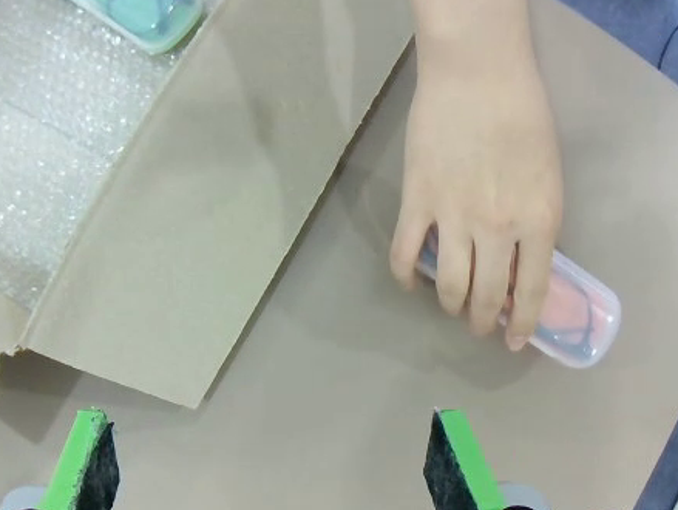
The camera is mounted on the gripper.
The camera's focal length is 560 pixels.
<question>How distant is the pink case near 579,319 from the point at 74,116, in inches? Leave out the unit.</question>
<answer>15.1</answer>
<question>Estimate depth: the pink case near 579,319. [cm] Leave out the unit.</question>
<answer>34.3</answer>
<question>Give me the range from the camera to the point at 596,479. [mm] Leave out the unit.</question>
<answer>391</answer>
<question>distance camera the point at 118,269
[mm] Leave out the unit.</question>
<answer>299</answer>
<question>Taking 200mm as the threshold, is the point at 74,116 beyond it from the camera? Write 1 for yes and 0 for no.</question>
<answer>1</answer>
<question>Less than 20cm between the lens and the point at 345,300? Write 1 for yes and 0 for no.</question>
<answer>0</answer>
